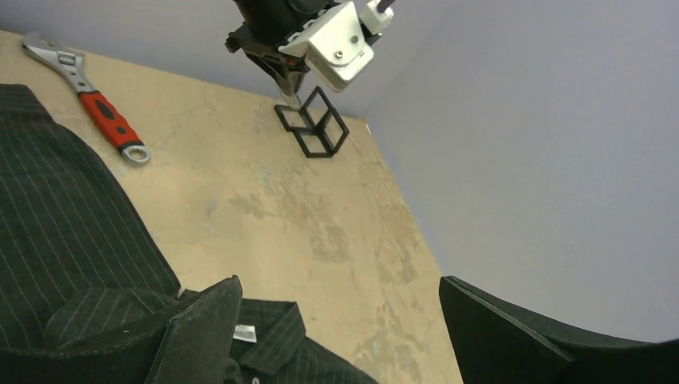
What's the distance to the spot at pixel <453, 230> from the camera position, in cm? Leave out the unit.
70.9
How far back from the lens is the spot at pixel <528, 320>, in cm? Leave out the unit.
8.7
Does the spot at pixel <114, 207> lie beyond 23 cm of the camera? Reply YES or NO.
YES
How far off is the spot at pixel <229, 222> from whoever took this picture, in cm? Leave out the unit.
50.1
Work out how far the spot at pixel <229, 222> is from the spot at pixel <268, 168>. [cm] Leave out the unit.
14.5
Tell me how far into the scene the spot at pixel <265, 76> sits, measured from the camera. [cm] Leave out the unit.
72.0
Tell me: the spot at pixel <222, 307> or the spot at pixel <268, 168>, which is nearer the camera?
spot at pixel <222, 307>
